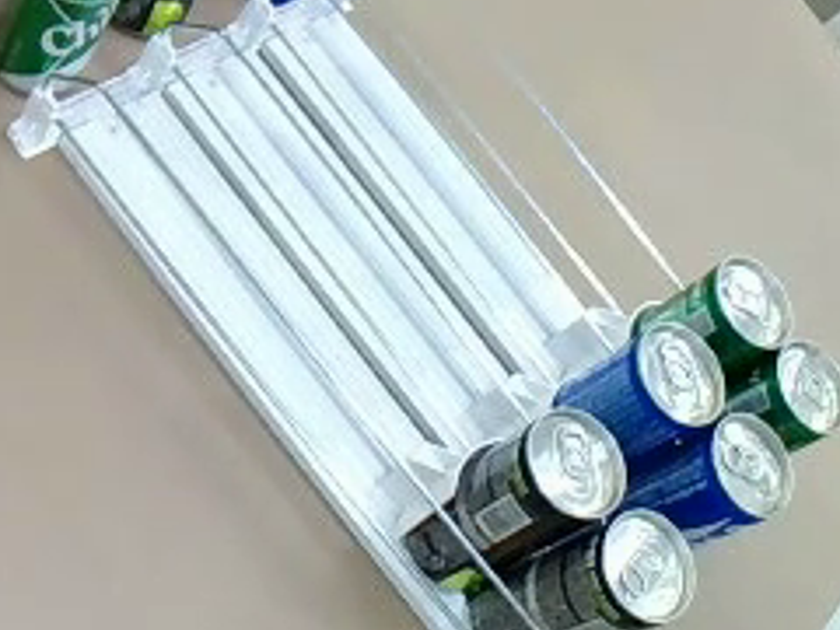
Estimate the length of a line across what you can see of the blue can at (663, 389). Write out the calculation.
Actual size: about 6.0 cm
Endpoints: (609, 428), (712, 355)
Size in pixels = sqrt((712 - 609)^2 + (428 - 355)^2) = 126 px
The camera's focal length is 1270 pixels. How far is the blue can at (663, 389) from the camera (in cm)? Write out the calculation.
Distance from the camera = focal length * actual size / size in pixels = 1270 * 6.0 / 126 = 60.5 cm
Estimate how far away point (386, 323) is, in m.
0.673
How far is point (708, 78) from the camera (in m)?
0.928
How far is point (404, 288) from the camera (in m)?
0.688
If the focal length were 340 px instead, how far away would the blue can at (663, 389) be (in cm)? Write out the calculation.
Distance from the camera = focal length * actual size / size in pixels = 340 * 6.0 / 126 = 16.2 cm
